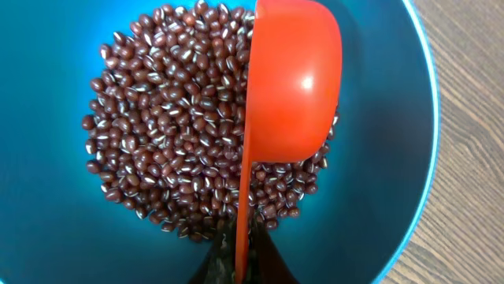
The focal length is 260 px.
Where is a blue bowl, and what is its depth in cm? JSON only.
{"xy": [75, 240], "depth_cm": 11.1}
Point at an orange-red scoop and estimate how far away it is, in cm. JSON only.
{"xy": [294, 69], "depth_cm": 7.2}
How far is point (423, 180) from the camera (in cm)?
8.9
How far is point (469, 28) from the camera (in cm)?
19.1
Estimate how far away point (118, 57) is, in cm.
12.9
